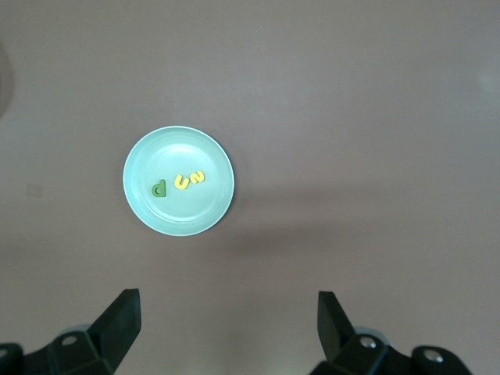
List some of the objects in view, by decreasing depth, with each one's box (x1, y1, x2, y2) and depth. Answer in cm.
1. green letter d: [152, 180, 166, 197]; 56.2 cm
2. yellow letter u: [174, 174, 190, 190]; 55.8 cm
3. light blue plate: [123, 126, 234, 236]; 55.6 cm

